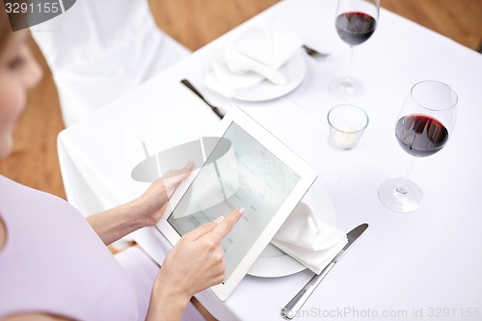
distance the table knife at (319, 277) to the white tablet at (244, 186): 16.1 centimeters
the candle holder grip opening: 7.2 centimeters
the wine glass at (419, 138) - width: 7.2 centimeters
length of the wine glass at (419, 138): 19.4 centimeters
